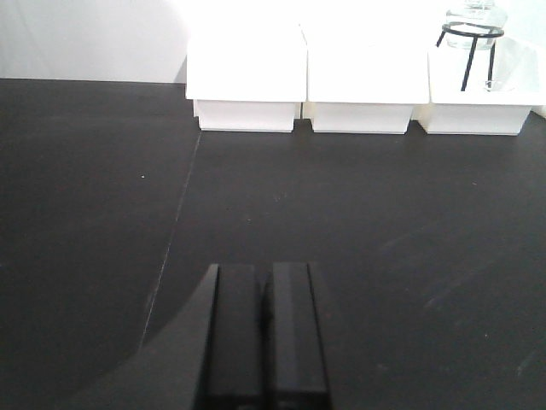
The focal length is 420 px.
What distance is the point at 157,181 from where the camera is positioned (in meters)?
0.46

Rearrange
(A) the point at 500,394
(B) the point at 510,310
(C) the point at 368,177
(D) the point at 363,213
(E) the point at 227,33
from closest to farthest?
(A) the point at 500,394, (B) the point at 510,310, (D) the point at 363,213, (C) the point at 368,177, (E) the point at 227,33

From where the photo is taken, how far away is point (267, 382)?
7.4cm

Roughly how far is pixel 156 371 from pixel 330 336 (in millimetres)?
34

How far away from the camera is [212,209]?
1.367 feet

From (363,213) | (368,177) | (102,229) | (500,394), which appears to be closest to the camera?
(500,394)

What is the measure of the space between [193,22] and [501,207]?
53.5cm

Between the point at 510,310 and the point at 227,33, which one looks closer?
the point at 510,310

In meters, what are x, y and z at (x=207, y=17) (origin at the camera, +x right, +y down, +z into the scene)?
(-0.088, -0.279, 0.698)

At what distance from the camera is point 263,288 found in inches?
3.97

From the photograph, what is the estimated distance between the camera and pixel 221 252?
362 millimetres

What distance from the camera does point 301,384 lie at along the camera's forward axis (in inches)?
2.82

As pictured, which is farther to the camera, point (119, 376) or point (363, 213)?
point (363, 213)

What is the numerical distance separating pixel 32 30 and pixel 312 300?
2.540ft

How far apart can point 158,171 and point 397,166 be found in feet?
0.92

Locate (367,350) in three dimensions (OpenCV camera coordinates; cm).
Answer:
(7.1, 10.9, 28.2)

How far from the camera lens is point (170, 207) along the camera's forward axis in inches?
16.50

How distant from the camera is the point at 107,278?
1.091ft

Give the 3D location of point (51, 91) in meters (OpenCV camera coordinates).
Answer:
(-0.339, -0.154, 0.689)

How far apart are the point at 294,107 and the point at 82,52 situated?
0.40 meters

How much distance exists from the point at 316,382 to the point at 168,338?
29mm

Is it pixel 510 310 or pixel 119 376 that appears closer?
pixel 119 376

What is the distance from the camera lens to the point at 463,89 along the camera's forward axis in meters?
0.58
